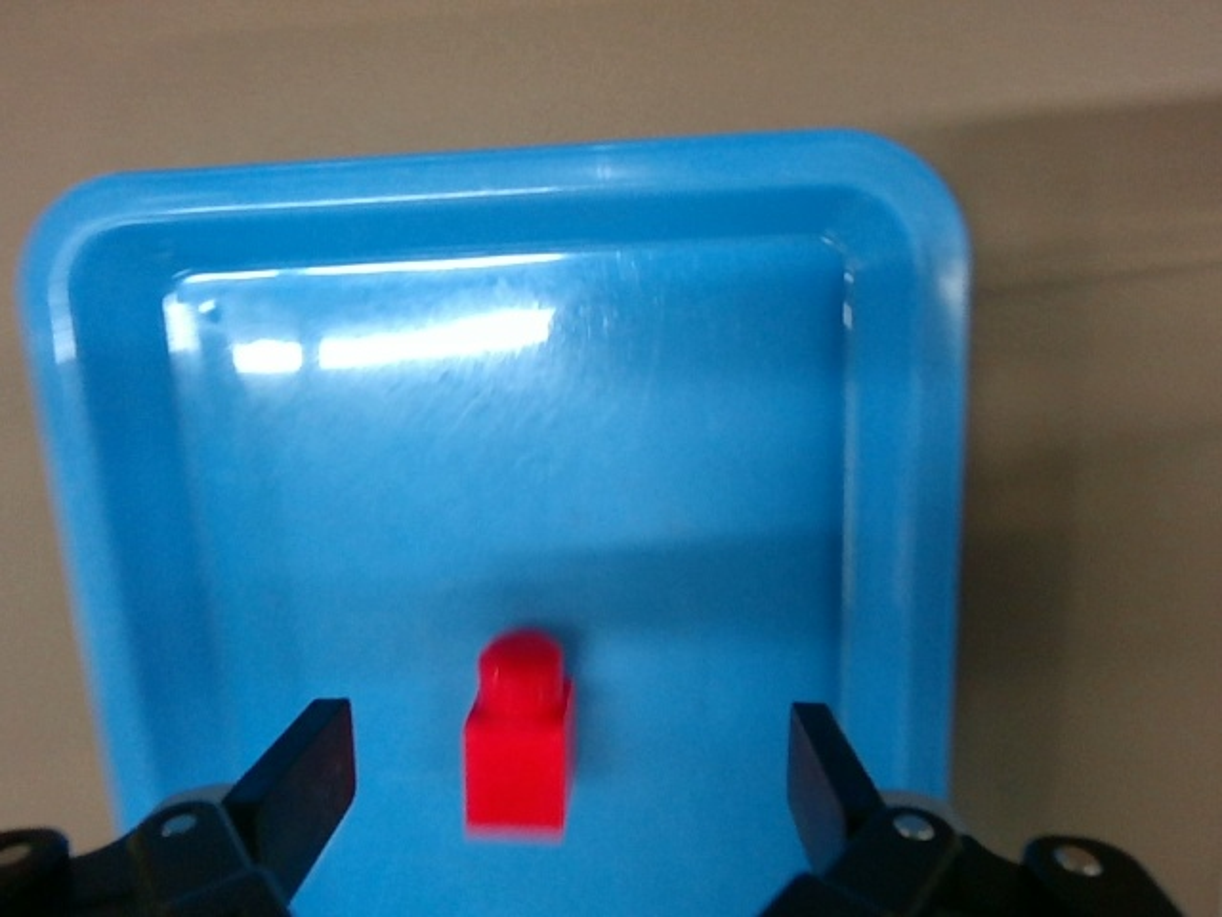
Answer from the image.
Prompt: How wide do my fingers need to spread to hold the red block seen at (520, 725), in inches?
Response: Roughly 1.2in.

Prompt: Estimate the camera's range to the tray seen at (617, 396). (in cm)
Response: Roughly 23.0cm from the viewpoint.

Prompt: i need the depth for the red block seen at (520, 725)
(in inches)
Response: I'd say 8.7in.

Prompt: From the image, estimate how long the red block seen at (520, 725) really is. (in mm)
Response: Approximately 60mm.

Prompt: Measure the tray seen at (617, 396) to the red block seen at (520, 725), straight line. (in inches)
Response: It comes to 4.1in.

